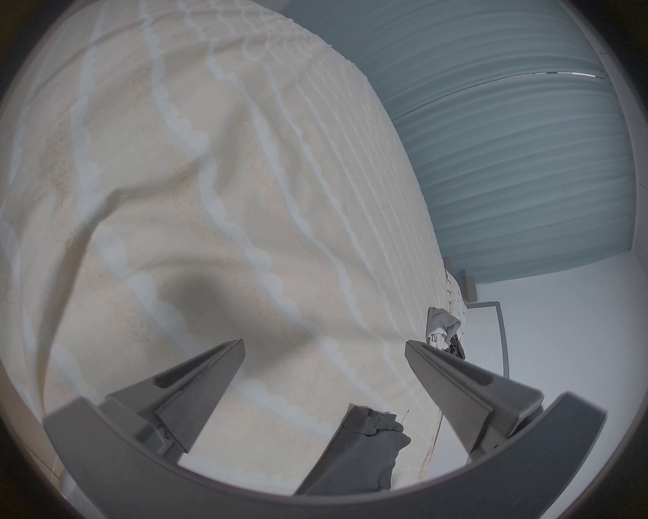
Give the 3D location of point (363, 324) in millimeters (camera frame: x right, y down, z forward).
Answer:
(56, 91, 234)

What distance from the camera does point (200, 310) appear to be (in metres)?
0.099

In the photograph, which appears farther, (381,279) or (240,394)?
(381,279)

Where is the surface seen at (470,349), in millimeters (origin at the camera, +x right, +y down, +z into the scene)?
(1105, 676, 981)

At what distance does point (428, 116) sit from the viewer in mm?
939

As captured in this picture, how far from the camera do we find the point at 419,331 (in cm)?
46.1

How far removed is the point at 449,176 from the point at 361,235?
1405mm

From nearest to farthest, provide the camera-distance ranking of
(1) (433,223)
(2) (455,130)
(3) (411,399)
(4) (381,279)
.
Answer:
(4) (381,279)
(3) (411,399)
(2) (455,130)
(1) (433,223)

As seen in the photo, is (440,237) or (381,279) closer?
(381,279)

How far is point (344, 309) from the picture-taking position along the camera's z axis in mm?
207

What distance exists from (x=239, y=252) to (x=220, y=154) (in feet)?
0.275

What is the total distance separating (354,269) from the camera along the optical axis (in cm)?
23.7

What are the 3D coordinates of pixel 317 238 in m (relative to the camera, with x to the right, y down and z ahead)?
(-0.007, -0.023, 0.193)

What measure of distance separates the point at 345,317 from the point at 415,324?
339 millimetres

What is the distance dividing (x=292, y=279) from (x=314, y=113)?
26.7 centimetres

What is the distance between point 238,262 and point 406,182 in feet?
2.511

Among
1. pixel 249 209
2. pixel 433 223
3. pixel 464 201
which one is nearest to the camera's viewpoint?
pixel 249 209

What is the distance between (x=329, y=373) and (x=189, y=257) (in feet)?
0.573

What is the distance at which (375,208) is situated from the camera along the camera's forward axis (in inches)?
13.34

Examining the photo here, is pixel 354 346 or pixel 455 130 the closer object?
pixel 354 346

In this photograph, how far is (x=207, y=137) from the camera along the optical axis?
10.9 centimetres

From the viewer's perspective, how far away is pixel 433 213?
1.353m

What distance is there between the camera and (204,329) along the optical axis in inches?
3.84
